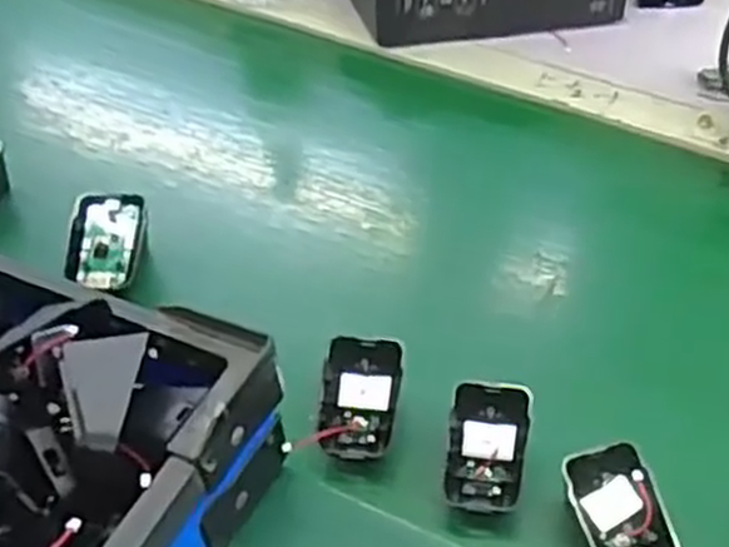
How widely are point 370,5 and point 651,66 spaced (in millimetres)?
283

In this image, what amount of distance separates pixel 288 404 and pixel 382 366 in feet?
0.294

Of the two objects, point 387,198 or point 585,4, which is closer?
point 387,198

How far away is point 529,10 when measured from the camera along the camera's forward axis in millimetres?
816

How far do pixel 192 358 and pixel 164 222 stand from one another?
0.695ft

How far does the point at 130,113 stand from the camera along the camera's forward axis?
758mm

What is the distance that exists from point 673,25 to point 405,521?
617mm

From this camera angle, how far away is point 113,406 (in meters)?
0.421

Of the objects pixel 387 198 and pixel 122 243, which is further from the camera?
pixel 387 198

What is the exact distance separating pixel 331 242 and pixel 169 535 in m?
0.280

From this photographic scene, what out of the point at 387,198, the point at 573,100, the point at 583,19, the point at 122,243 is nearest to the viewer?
the point at 122,243

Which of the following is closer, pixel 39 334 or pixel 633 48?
pixel 39 334

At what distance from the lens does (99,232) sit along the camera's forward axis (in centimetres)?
61.3

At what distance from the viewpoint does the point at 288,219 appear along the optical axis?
65.9 cm

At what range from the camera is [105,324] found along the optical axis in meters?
0.471

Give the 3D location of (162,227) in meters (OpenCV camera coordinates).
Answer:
(-0.135, -0.031, 0.652)

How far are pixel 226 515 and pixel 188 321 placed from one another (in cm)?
9.6

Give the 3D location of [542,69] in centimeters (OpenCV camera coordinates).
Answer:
(15.7, -17.9, 80.5)

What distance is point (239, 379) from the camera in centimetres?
43.1

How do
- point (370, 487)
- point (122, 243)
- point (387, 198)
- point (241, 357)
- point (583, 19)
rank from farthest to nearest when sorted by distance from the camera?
point (583, 19)
point (387, 198)
point (122, 243)
point (370, 487)
point (241, 357)

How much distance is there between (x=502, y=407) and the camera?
1.615ft

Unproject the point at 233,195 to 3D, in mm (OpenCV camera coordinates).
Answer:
(-92, -55, 679)

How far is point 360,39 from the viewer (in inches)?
32.58
